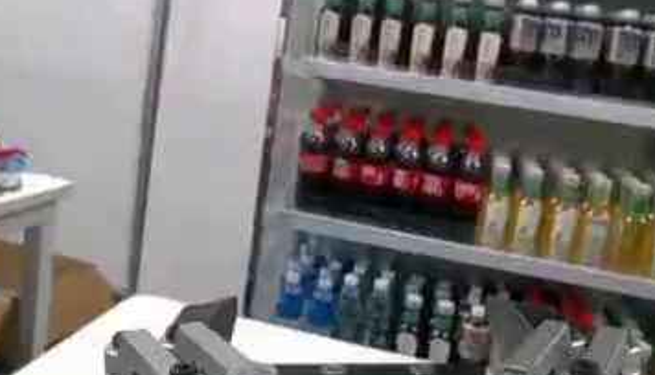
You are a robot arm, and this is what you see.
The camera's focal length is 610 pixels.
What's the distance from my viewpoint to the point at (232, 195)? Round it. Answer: 215 centimeters, roughly.
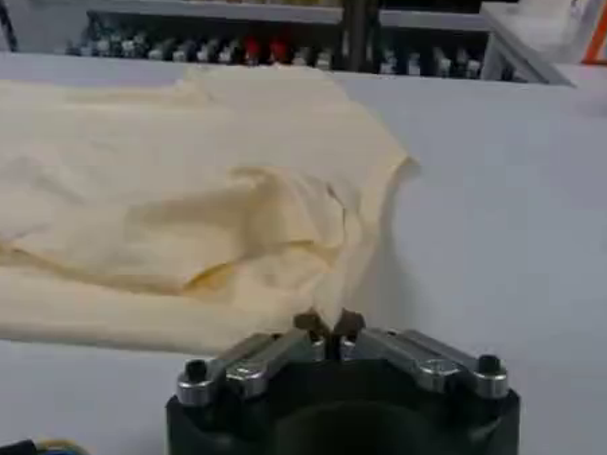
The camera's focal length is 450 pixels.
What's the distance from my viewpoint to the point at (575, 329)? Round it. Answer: 23 centimeters, roughly.
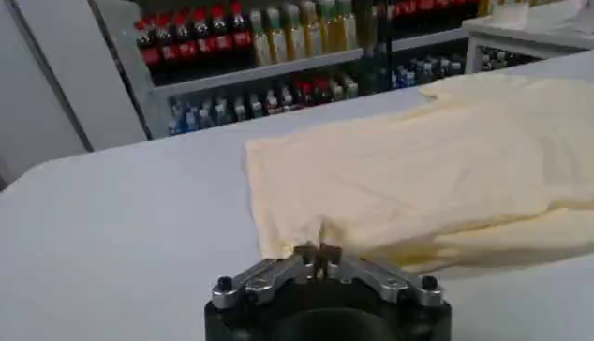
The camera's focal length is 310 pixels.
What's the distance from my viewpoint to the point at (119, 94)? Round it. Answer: 182 centimeters, roughly.
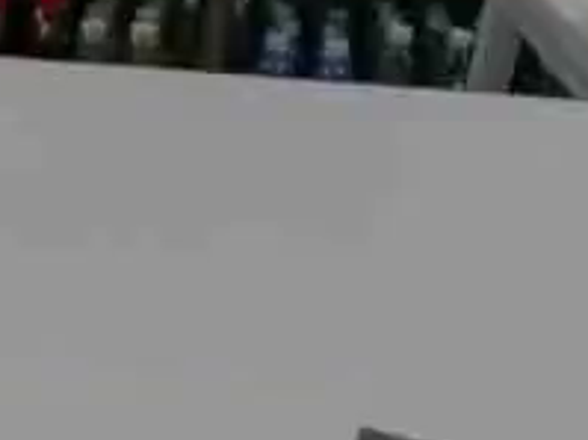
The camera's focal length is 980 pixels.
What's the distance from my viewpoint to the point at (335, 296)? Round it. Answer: 39 centimeters, roughly.
